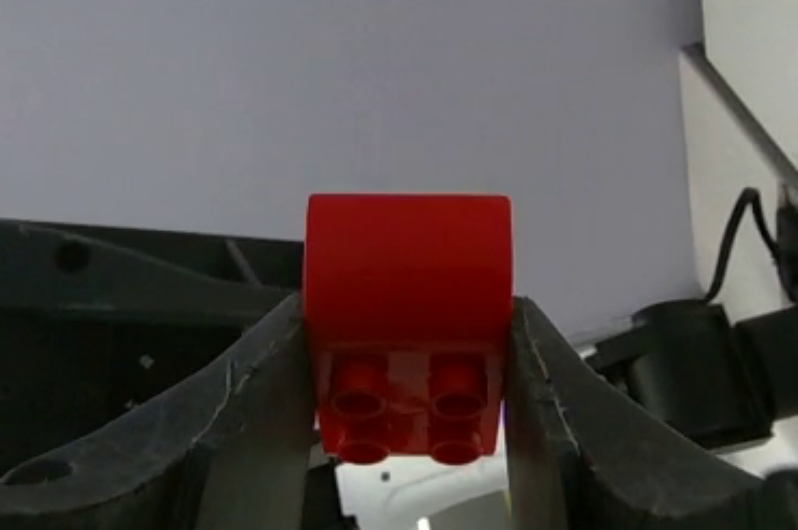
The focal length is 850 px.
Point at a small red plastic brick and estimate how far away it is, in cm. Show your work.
Position in the image: (408, 272)
Endpoints: (309, 330), (507, 330)
Span in the image = 507 - 309 = 198 px
Physical span ≈ 3.0 cm
Distance from the camera = focal length × physical span / span in the image = 850 × 3.0 / 198 = 12.9 cm
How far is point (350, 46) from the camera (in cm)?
67.1
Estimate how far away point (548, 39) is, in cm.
69.0
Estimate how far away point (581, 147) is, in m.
0.758
